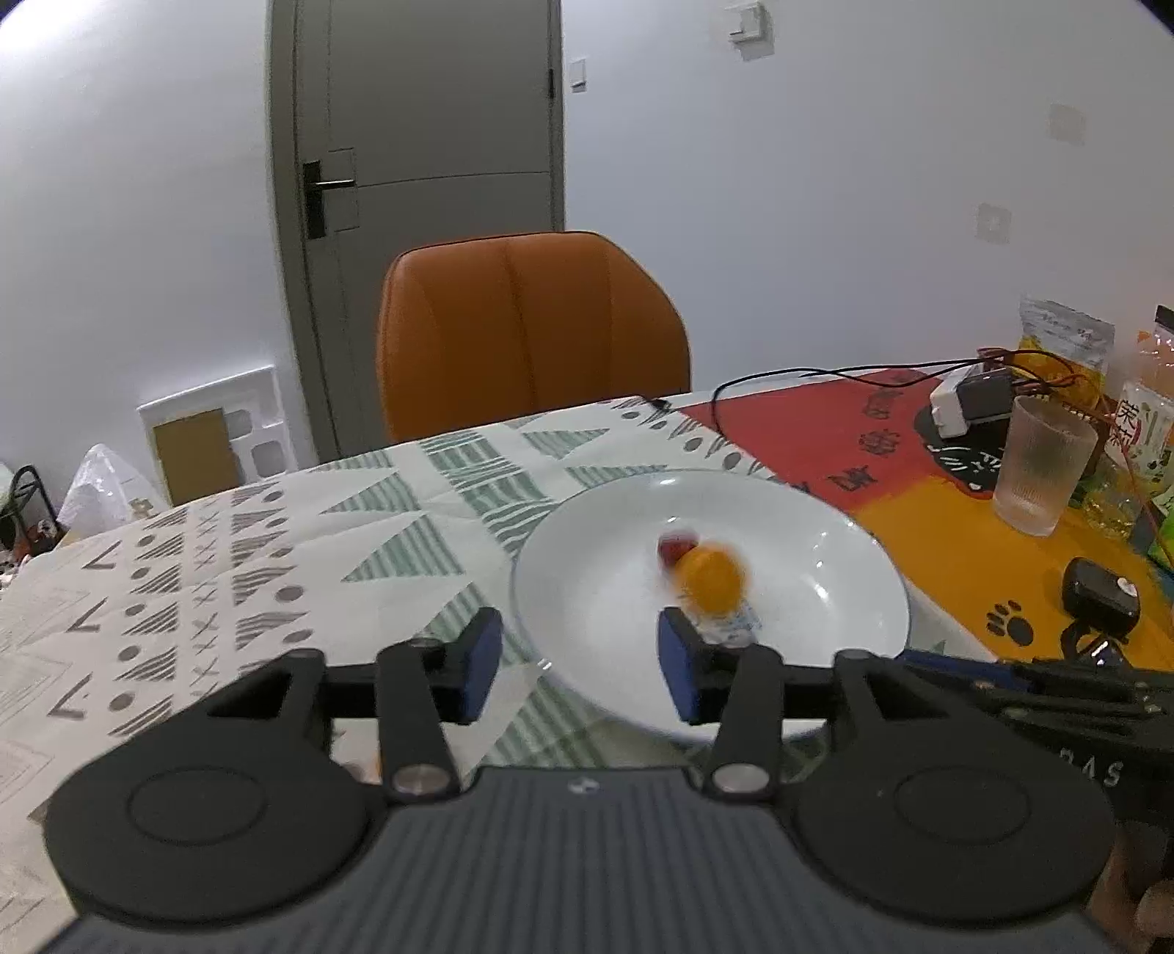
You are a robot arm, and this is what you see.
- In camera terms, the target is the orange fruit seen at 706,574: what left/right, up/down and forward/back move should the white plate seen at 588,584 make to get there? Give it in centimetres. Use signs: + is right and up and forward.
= (5.8, 1.1, -3.9)
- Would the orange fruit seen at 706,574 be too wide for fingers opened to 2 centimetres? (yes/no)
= yes
